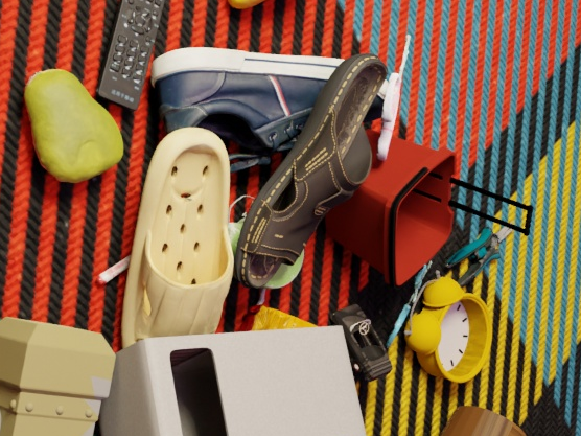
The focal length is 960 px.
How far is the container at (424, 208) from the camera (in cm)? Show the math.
Opposite edges: (395, 137), (526, 235)
True span across the line of sight ~ 17.9 cm
Apparent span = sqrt((526 - 395)**2 + (235 - 137)**2) = 164 px
Depth = focal length * true span / apparent span = 960 * 17.9 / 164 = 104.8 cm
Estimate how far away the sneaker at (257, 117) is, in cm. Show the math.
Opposite edges: (151, 65), (329, 78)
True span across the line of sight ~ 19.0 cm
Apparent span = sqrt((329 - 151)**2 + (78 - 65)**2) = 178 px
Depth = focal length * true span / apparent span = 960 * 19.0 / 178 = 102.5 cm
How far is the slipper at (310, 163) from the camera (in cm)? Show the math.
Opposite edges: (383, 62), (247, 287)
True span across the line of sight ~ 26.5 cm
Apparent span = sqrt((383 - 247)**2 + (287 - 62)**2) = 263 px
Depth = focal length * true span / apparent span = 960 * 26.5 / 263 = 96.7 cm
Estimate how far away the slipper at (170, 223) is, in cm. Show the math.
Opposite edges: (200, 127), (168, 336)
True span across the line of sight ~ 20.7 cm
Apparent span = sqrt((200 - 168)**2 + (336 - 127)**2) = 211 px
Depth = focal length * true span / apparent span = 960 * 20.7 / 211 = 94.2 cm
